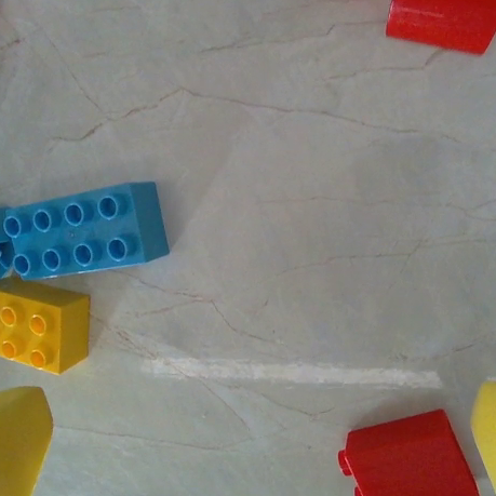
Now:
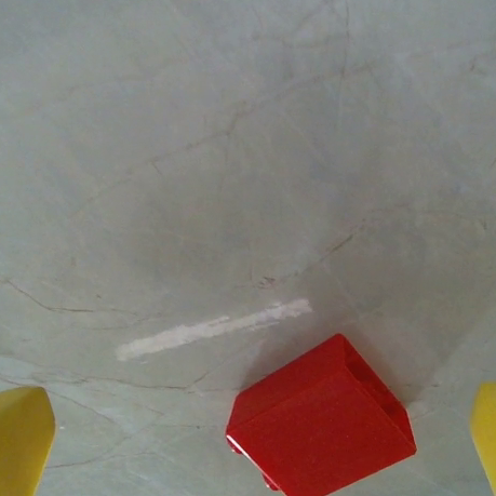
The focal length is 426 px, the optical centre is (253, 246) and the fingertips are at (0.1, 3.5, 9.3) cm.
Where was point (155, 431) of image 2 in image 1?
[275, 440]
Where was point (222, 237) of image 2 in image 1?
[380, 318]
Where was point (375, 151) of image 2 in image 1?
out of view
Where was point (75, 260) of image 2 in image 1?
[267, 303]
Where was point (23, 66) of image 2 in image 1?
[286, 175]
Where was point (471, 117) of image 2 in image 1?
out of view
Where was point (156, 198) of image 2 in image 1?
[343, 280]
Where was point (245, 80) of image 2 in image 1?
[432, 227]
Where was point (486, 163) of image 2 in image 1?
out of view
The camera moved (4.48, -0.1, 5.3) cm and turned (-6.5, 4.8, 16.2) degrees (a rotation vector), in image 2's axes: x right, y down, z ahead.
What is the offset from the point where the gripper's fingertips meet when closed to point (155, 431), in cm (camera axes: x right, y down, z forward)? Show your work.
In image 1: (275, 440)
Lens distortion: small
Without the rotation = (275, 440) rotated by (6.5, -4.8, -16.2) degrees = (284, 376)
Shift in x = 284 - 155 = 129 px
Pixels from centre = 284 - 253 = 31 px
Depth = (focal length * move right - pixels from centre * move ahead) / shift = (426 * 4.48 - 31 * 5.3) / 129 = (1908.48 - 164.3) / 129 = 1744.18 / 129 = 13.5 cm
Right of the camera = (x - centre x) * depth / focal length = (155 - 253) * 13.5 / 426 = -3.1 cm
Down from the camera = (y - centre y) * depth / focal length = (431 - 246) * 13.5 / 426 = 5.9 cm
From the fingertips = (right, down, depth) - fingertips = (-3.1, 5.9, 13.5) - (0.1, 3.5, 9.3) = (-3.2, 2.4, 4.2) cm
Between the fingers? no
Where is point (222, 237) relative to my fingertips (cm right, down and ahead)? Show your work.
In image 1: (380, 318)
Lens distortion: small
Without the rotation = (380, 318) rotated by (6.5, -4.8, -16.2) degrees = (349, 237)
Shift in x = 349 - 222 = 127 px
Pixels from centre = 349 - 253 = 96 px
Depth = (focal length * move right - pixels from centre * move ahead) / shift = (426 * 4.48 - 96 * 5.3) / 127 = (1908.48 - 508.8) / 127 = 1399.68 / 127 = 11.0 cm
Right of the camera = (x - centre x) * depth / focal length = (222 - 253) * 11.0 / 426 = -0.8 cm
Down from the camera = (y - centre y) * depth / focal length = (237 - 246) * 11.0 / 426 = -0.2 cm
From the fingertips = (right, down, depth) - fingertips = (-0.8, -0.2, 11.0) - (0.1, 3.5, 9.3) = (-0.9, -3.7, 1.7) cm
Between the fingers? no
